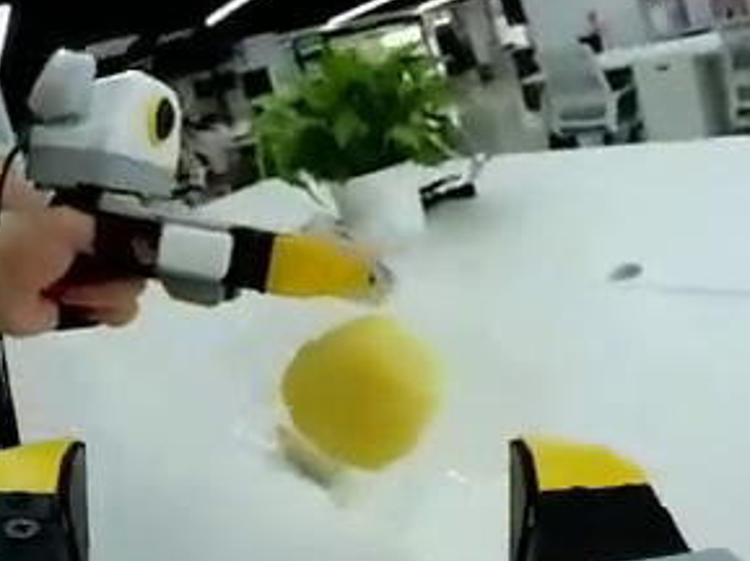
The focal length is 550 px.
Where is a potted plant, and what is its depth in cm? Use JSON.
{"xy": [364, 118], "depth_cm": 82.6}
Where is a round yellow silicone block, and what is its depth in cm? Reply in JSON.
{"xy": [359, 385], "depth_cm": 24.6}
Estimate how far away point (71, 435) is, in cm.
55.3
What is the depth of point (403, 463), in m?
0.374
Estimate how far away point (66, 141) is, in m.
0.255
